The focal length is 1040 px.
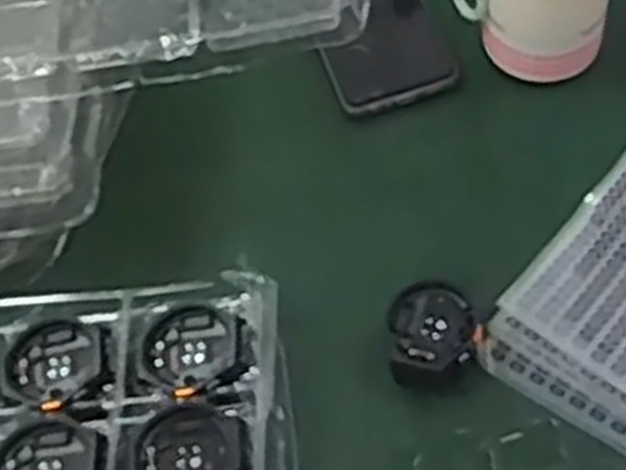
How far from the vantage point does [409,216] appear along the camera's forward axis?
603 mm

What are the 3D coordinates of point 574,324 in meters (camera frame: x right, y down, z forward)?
(0.136, 0.047, 0.526)

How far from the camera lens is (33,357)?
547 millimetres

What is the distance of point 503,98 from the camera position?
2.153 feet

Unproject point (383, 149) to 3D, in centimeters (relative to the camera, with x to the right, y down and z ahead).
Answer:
(4.3, -5.1, 61.9)

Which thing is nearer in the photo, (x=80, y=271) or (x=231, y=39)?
(x=231, y=39)

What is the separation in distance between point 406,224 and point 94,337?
0.594 ft

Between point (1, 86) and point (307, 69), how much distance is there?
19.3 cm

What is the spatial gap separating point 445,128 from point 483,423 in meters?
0.200

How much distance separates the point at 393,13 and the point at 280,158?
249 mm

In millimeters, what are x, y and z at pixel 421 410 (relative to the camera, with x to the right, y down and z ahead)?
(55, 89, 522)

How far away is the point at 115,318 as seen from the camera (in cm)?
55.2

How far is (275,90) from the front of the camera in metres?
0.650

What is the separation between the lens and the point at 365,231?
587 millimetres

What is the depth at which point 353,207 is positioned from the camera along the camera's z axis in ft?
1.943

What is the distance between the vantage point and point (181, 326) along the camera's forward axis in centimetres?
54.1

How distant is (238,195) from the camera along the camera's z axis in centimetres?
61.2

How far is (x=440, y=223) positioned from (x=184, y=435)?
0.648ft

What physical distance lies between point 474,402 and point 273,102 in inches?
9.18
